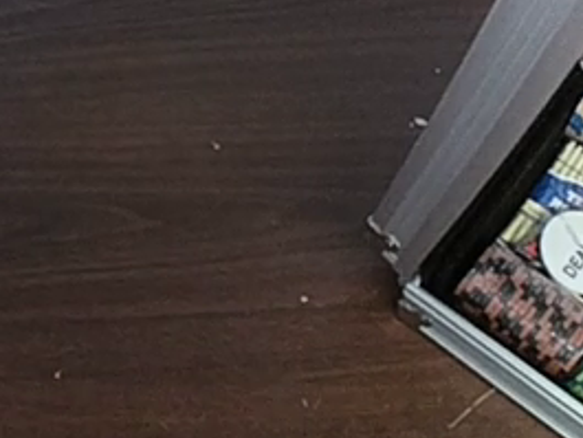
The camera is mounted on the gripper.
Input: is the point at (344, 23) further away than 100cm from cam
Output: No.
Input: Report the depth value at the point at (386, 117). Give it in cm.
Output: About 45.4cm.
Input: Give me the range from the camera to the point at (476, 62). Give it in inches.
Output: About 9.5in.
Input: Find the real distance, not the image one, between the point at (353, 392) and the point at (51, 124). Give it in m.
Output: About 0.240m.
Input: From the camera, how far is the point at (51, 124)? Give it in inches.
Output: About 17.1in.
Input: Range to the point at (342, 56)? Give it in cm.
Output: About 48.1cm.
